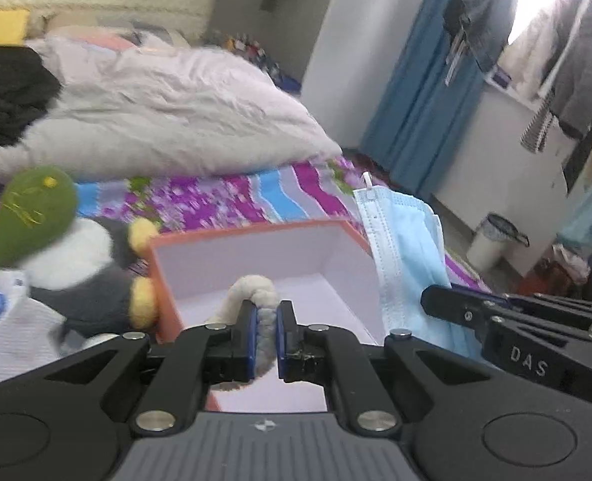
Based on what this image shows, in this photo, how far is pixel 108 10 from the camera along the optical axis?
1371 mm

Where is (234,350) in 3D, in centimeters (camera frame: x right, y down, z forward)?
(-1.6, 3.0, 9.7)

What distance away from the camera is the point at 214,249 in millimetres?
483

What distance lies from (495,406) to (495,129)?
237.0cm

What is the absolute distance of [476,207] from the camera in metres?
2.206

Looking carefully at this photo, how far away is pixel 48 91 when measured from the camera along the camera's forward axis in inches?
26.86

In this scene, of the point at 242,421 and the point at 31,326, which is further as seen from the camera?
the point at 31,326

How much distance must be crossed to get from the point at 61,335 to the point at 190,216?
0.338 metres

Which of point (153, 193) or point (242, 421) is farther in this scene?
point (153, 193)

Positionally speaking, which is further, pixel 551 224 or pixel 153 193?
pixel 551 224

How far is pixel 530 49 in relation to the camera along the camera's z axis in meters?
1.193

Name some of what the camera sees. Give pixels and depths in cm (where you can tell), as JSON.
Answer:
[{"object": "cream plush toy", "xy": [253, 291]}, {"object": "open orange box", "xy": [258, 259], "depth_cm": 53.8}]

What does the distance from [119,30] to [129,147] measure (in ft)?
3.066

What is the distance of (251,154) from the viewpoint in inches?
31.92

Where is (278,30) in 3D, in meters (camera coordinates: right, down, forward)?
(-0.081, -1.214, 1.930)

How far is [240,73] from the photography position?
4.006 ft

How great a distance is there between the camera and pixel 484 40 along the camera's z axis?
1142 millimetres

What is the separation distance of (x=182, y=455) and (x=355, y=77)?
2.302 meters
